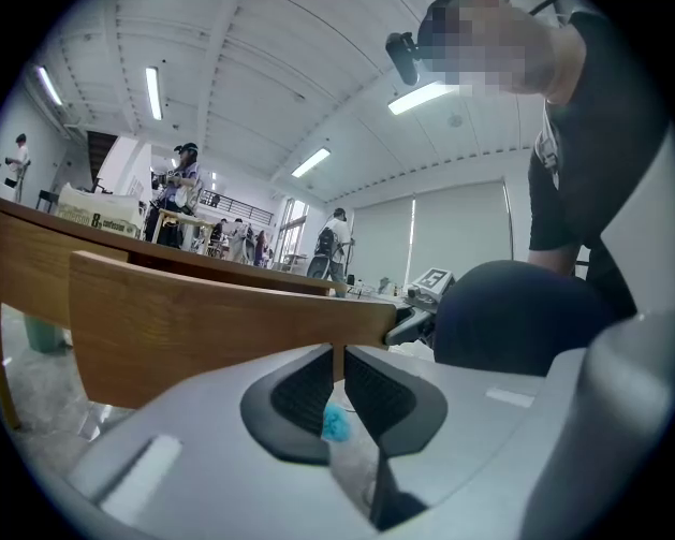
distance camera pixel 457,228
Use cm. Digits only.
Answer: 244.3
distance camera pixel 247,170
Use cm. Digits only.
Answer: 334.9
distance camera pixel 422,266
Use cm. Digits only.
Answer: 284.6
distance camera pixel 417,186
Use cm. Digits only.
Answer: 292.0
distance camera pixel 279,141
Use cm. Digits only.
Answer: 258.3
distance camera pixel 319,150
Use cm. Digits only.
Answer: 238.2
